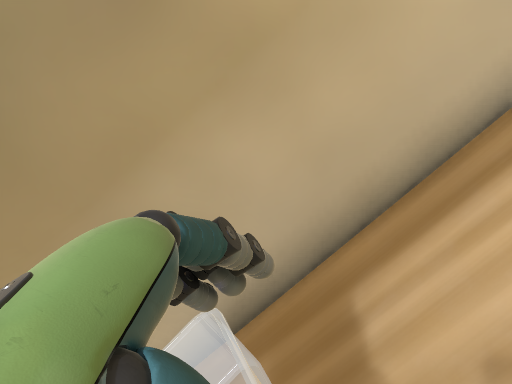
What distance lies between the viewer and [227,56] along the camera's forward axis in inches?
15.05

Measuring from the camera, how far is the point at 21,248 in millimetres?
417

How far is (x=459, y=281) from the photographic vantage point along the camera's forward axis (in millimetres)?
304

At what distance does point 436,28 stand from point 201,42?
0.639 feet

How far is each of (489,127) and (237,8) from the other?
234mm

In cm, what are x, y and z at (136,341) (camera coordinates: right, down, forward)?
(-2.6, 3.2, 10.1)

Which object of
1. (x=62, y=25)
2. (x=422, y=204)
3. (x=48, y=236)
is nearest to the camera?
(x=62, y=25)

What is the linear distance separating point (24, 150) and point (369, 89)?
0.293 meters

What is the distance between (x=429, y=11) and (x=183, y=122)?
222mm

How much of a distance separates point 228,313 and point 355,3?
30.2 cm

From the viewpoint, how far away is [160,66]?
0.379 m

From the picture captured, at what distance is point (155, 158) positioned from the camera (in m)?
0.404

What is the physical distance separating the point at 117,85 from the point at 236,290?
22.9 centimetres

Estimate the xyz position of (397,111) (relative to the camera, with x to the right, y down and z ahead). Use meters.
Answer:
(0.124, -0.070, 0.413)

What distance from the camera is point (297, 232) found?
0.442m

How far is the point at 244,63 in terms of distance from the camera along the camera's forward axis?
386 millimetres

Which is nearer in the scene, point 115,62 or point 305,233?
point 115,62

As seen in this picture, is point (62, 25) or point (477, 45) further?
point (477, 45)

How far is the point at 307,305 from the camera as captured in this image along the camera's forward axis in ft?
1.315

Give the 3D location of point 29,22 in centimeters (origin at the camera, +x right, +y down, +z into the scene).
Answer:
(-17.1, -12.8, 35.8)

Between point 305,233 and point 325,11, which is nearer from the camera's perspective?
point 325,11

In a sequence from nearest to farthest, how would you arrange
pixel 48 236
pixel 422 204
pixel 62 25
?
pixel 62 25
pixel 422 204
pixel 48 236

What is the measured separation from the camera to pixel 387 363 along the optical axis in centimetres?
29.7
